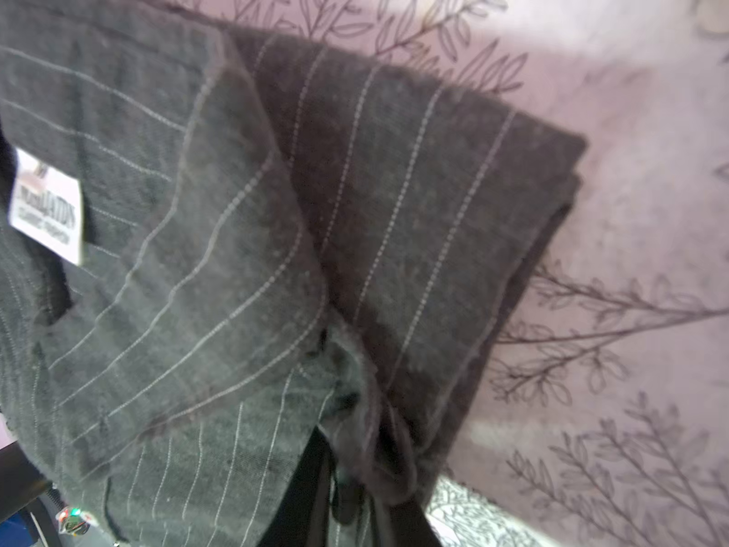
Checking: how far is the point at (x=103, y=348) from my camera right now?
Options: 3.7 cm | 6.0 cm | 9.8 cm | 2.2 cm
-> 9.8 cm
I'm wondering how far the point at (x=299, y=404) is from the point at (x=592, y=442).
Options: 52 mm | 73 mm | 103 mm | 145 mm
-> 73 mm
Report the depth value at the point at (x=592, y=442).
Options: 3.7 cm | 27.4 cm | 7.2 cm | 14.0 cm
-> 7.2 cm
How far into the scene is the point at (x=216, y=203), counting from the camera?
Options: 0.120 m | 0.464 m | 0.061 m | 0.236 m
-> 0.061 m
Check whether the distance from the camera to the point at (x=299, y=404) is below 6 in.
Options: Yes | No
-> Yes
